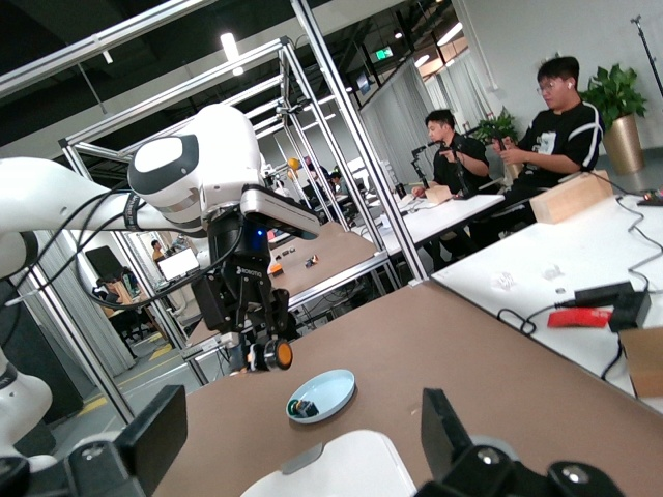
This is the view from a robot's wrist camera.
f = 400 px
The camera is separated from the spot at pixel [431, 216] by 250.8 cm.
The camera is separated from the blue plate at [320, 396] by 98.2 cm.
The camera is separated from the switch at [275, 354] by 49.7 cm.
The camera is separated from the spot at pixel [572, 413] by 61.9 cm.
